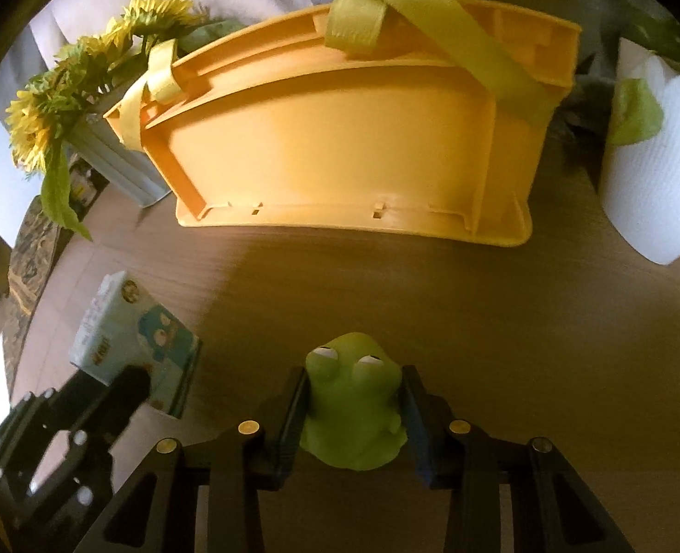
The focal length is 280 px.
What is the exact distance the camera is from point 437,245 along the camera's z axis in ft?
0.55

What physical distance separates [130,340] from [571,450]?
0.22m

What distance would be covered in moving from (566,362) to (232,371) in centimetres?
18.9

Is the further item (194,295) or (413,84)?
(194,295)

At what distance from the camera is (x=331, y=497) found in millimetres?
104

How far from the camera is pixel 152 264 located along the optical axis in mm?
230

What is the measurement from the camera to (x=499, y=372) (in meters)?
0.12

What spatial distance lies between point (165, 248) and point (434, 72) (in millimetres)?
259

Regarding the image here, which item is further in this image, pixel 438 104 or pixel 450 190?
pixel 450 190

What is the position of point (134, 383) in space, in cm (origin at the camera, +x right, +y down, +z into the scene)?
(-9.4, 4.6, 9.7)

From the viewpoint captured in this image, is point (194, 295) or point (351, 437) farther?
point (194, 295)

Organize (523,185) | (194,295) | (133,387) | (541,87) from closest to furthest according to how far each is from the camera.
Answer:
(541,87) < (133,387) < (523,185) < (194,295)

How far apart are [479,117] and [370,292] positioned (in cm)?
11.0

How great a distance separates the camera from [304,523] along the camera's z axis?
9.8 centimetres

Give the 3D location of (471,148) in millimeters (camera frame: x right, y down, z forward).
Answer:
(63, -63, 118)

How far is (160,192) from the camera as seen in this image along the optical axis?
0.972ft

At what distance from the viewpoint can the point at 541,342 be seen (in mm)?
122

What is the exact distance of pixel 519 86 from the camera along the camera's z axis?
0.234 ft

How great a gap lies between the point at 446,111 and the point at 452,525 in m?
0.15

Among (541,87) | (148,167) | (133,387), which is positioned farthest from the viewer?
(148,167)

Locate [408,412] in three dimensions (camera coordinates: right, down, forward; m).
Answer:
(0.024, 0.048, 0.090)

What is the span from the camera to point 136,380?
9.9 cm

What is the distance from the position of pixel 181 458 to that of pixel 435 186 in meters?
0.17
